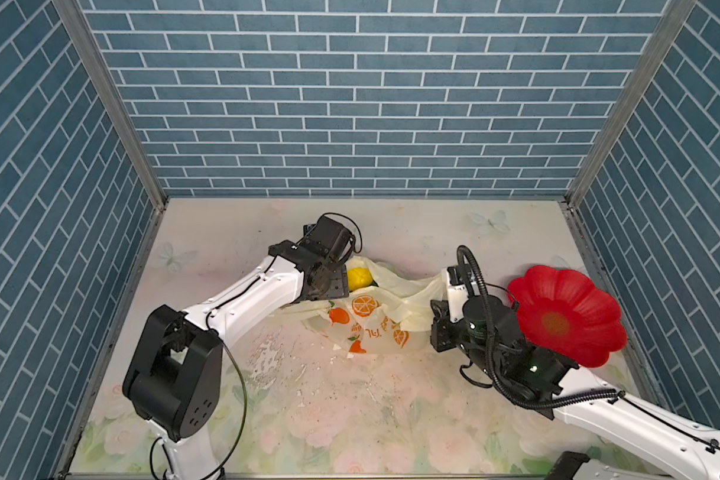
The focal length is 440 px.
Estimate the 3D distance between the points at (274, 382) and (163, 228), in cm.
54.9
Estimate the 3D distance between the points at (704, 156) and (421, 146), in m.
0.580
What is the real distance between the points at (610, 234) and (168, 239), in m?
1.153
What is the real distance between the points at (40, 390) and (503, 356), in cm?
81.0
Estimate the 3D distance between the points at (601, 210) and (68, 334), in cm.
129.3
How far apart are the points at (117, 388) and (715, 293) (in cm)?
116.2
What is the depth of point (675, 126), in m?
0.892
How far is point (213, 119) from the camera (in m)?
1.073
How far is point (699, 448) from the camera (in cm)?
45.1
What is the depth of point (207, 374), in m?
0.472
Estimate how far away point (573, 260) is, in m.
1.117
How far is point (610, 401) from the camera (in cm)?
51.8
